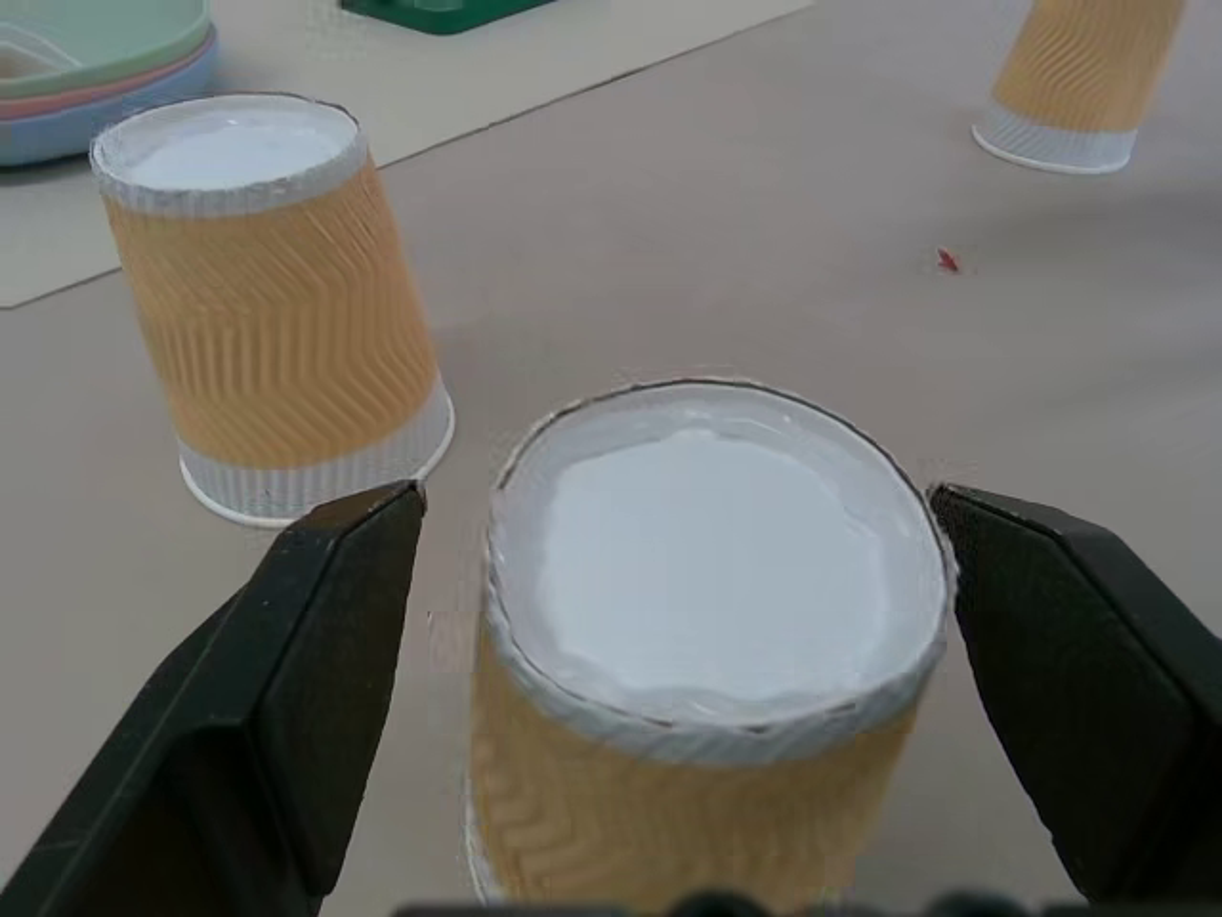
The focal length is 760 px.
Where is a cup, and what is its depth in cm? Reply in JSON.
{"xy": [252, 224], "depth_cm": 14.8}
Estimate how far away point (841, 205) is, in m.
0.318
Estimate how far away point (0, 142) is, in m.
0.298
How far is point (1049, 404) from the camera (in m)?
0.227
